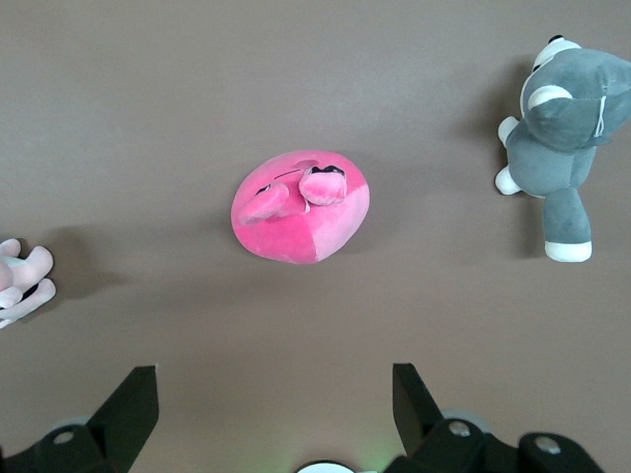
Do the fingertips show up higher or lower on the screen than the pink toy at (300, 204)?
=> The fingertips are lower in the picture.
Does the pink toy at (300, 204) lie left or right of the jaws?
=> Confirmed: right.
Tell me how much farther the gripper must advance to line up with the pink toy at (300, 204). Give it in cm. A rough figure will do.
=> That'd be 30 cm.
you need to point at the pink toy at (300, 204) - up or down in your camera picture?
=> Head up to aim at the pink toy at (300, 204).
